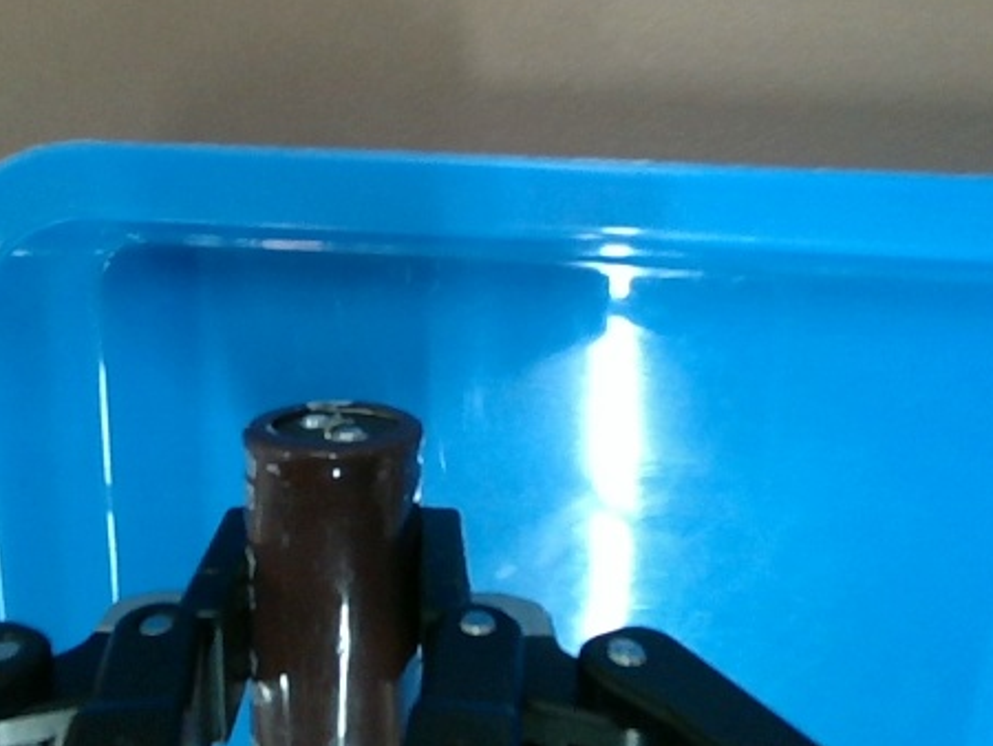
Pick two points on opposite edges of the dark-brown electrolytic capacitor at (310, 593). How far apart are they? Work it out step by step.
Real size ≈ 2.5 cm
Edge pixels: (252, 593), (411, 593)
Size in the image = 411 − 252 = 159 px
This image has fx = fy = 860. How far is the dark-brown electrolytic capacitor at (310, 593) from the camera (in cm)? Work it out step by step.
Distance = focal length × real size ÷ size in the image = 860 × 2.5 ÷ 159 = 13.5 cm
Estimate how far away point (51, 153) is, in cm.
15.2
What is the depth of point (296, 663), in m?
0.132
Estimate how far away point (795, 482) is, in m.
0.187
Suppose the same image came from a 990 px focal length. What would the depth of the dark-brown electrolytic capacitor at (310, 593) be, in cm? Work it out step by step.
Distance = focal length × real size ÷ size in the image = 990 × 2.5 ÷ 159 = 15.6 cm
